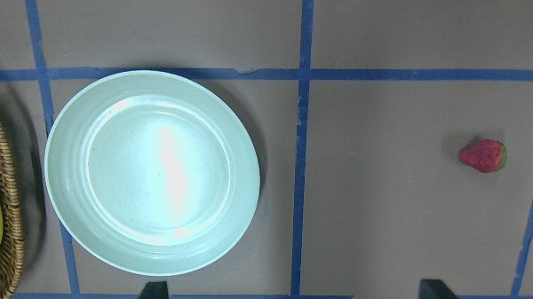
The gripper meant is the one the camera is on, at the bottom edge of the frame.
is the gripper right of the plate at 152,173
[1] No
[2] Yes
2
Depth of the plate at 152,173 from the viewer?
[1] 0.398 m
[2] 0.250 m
1
